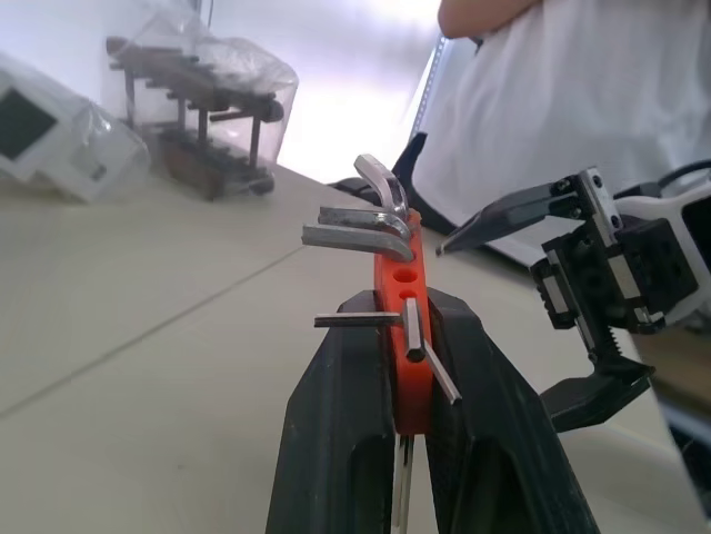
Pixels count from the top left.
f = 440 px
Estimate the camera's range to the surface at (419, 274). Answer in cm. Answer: Around 8.2 cm.
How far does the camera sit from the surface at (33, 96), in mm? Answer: Around 322 mm.
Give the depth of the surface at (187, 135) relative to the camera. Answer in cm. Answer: Around 46.9 cm.
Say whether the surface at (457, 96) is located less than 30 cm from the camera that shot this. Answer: No.
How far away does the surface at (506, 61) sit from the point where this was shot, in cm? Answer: Around 58.1 cm.
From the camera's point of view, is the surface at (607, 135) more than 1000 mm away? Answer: No.
